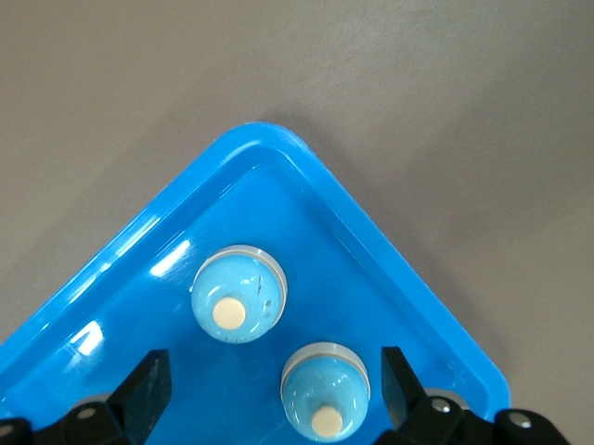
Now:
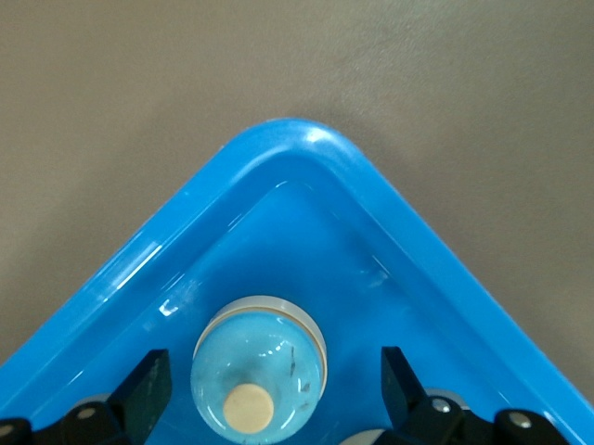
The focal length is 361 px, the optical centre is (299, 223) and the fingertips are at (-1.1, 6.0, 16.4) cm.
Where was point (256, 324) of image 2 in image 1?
[237, 262]
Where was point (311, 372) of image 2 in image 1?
[272, 294]
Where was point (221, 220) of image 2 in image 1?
[213, 190]
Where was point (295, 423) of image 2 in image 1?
[260, 329]
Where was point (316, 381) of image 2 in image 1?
[275, 300]
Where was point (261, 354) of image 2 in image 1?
[239, 281]
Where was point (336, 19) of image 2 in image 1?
[298, 48]
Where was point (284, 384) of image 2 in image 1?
[253, 300]
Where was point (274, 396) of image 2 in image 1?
[246, 306]
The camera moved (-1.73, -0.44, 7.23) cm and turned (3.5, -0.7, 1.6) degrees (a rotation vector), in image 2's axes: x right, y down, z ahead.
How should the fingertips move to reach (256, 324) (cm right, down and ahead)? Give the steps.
Match in image 1: (237, 262)
Lens distortion: small
Without the rotation = (237, 262) rotated by (-3.5, 0.7, -1.6) degrees = (242, 286)
Parallax in y = 286 - 324 = -38 px
Pixels from centre = 286 - 223 = 63 px
Depth = (focal length × move down - pixels from centre × move ahead) / parallax = (361 × (-0.44) - 63 × 7.23) / (-38) = (-158.84 - 455.49) / (-38) = -614.33 / (-38) = 16.2 cm
Right of the camera = (x - centre x) × depth / focal length = (256 - 299) × 16.2 / 361 = -1.9 cm
Down from the camera = (y - centre y) × depth / focal length = (324 - 223) × 16.2 / 361 = 4.5 cm
From the fingertips = (right, down, depth) - fingertips = (-1.9, 4.5, 16.2) - (-1.1, 6.0, 16.4) = (-0.8, -1.5, -0.2) cm
Is that point where the fingertips would close? maybe
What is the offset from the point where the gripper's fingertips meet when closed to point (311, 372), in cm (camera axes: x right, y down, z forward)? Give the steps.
Match in image 1: (272, 294)
Lens distortion: small
Without the rotation = (272, 294) rotated by (-3.5, 0.7, -1.6) degrees = (278, 318)
Parallax in y = 318 - 372 = -54 px
Pixels from centre = 318 - 223 = 95 px
Depth = (focal length × move down - pixels from centre × move ahead) / parallax = (361 × (-0.44) - 95 × 7.23) / (-54) = (-158.84 - 686.85) / (-54) = -845.69 / (-54) = 15.7 cm
Right of the camera = (x - centre x) × depth / focal length = (311 - 299) × 15.7 / 361 = 0.5 cm
Down from the camera = (y - centre y) × depth / focal length = (372 - 223) × 15.7 / 361 = 6.5 cm
From the fingertips = (right, down, depth) - fingertips = (0.5, 6.5, 15.7) - (-1.1, 6.0, 16.4) = (1.6, 0.5, -0.7) cm
Is that point where the fingertips would close? yes
